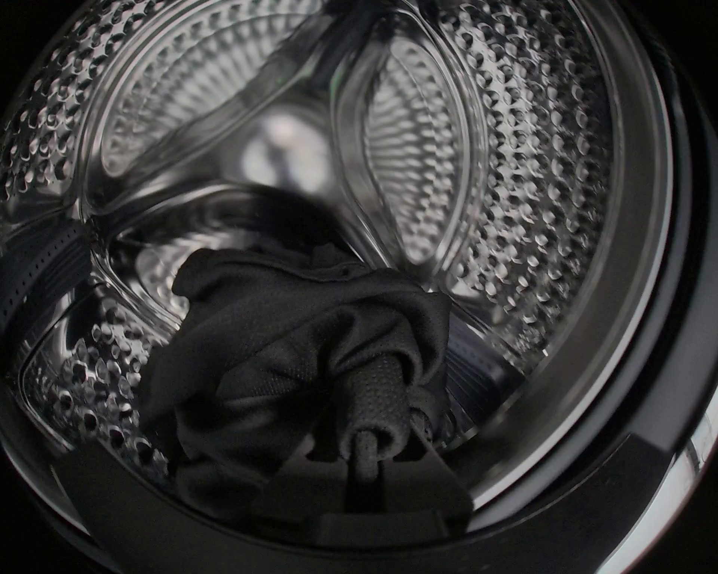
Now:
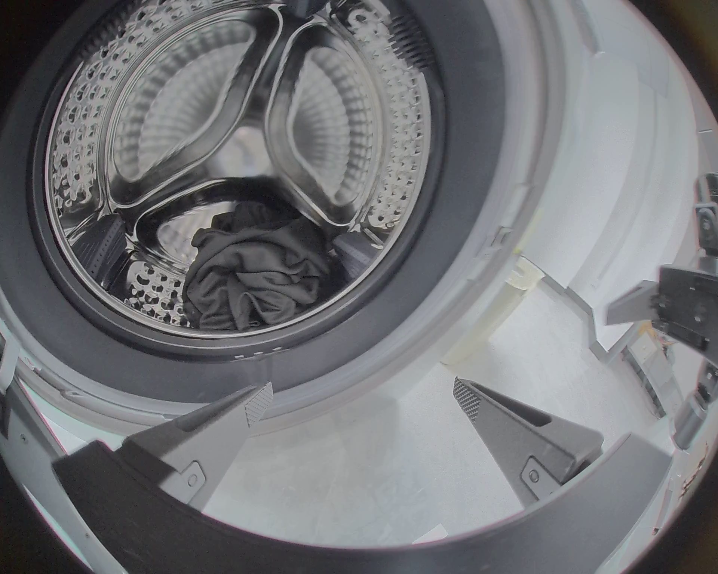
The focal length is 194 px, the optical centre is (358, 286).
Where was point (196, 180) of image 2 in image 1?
[199, 184]
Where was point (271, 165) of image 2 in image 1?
[332, 179]
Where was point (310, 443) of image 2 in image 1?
out of view
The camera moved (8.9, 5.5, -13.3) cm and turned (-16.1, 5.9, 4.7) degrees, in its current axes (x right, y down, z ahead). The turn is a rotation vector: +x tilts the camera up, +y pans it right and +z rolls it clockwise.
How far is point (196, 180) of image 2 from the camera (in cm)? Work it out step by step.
Same point in image 1: (199, 184)
Lens distortion: too large to triangulate
Depth ≈ 21.4 cm
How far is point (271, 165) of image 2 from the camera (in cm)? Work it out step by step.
Same point in image 1: (332, 179)
Lens distortion: too large to triangulate
Depth ≈ 25.8 cm
